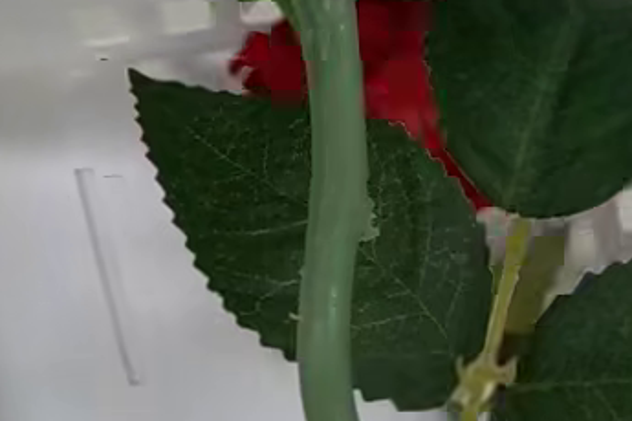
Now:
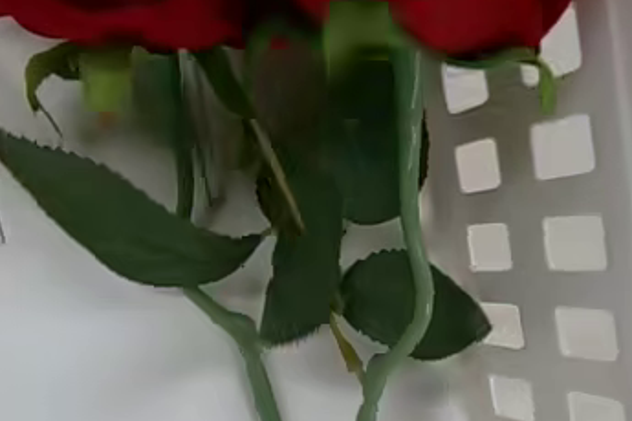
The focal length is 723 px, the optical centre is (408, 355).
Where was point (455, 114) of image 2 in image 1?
[629, 234]
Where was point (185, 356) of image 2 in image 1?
out of view
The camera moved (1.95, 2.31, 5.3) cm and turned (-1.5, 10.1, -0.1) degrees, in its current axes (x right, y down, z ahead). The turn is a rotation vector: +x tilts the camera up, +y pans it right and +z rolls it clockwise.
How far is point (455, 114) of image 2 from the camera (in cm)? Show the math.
In image 1: (629, 234)
Lens distortion: small
Without the rotation = (629, 234) rotated by (1.5, -10.1, 0.1) degrees = (496, 220)
Shift in y = 220 - 114 = 106 px
Pixels from centre = 220 - 355 = -135 px
Depth = (focal length * move down - pixels from centre * move ahead) / shift = (723 * 2.31 - (-135) * 5.3) / 106 = (1670.13 - (-715.5)) / 106 = 2385.63 / 106 = 22.5 cm
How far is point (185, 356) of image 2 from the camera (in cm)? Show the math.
In image 1: out of view, so can't triangulate
Estimated depth: about 21.3 cm
